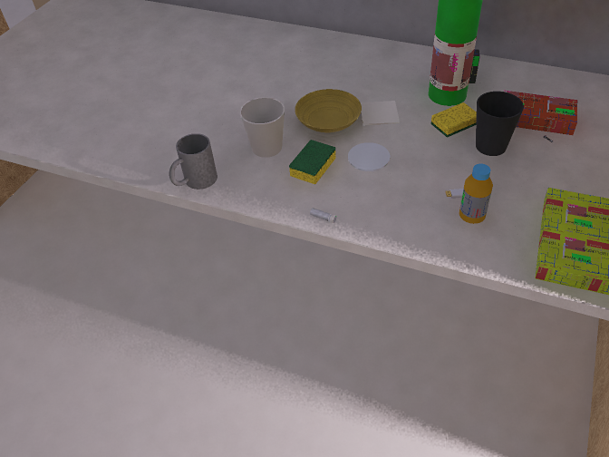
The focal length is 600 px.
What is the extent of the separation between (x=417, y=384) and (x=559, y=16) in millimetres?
971

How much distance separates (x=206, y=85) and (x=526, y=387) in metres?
1.13

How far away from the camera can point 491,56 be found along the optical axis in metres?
1.48

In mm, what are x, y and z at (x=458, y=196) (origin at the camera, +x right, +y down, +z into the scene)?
(296, -62, 1149)

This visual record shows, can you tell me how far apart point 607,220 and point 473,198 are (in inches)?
9.40

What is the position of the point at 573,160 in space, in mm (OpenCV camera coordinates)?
(548, -140, 1209)

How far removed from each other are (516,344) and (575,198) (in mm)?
685

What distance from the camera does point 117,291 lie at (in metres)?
1.86

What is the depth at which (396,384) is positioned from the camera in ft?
5.22

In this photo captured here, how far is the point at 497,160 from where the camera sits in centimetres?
122.1

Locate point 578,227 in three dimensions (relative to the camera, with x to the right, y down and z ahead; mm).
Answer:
(481, -2, 1040)

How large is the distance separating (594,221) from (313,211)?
0.50 metres

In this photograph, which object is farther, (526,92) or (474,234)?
(526,92)

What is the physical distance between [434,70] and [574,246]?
0.52m

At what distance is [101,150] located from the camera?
1.31 meters

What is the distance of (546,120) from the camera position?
4.115ft

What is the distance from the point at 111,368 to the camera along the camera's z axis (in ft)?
5.51

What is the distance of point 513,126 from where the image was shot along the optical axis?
117.1 cm

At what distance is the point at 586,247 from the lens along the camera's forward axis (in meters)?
1.01
